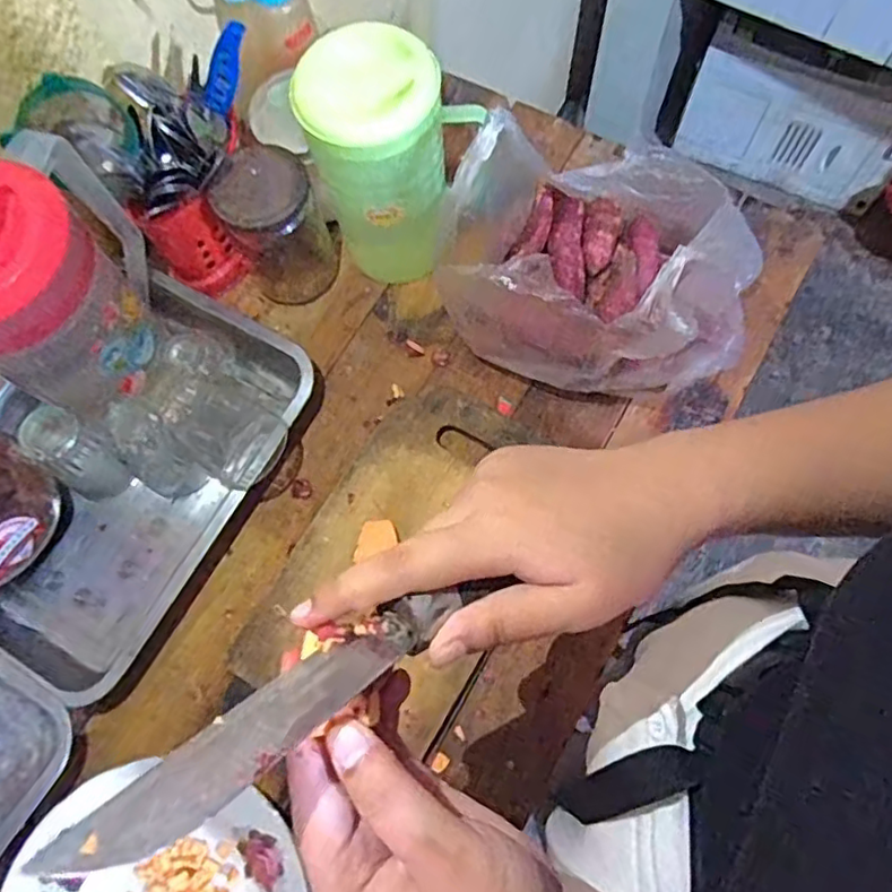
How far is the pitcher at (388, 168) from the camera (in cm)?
57.8
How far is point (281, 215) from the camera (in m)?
0.583
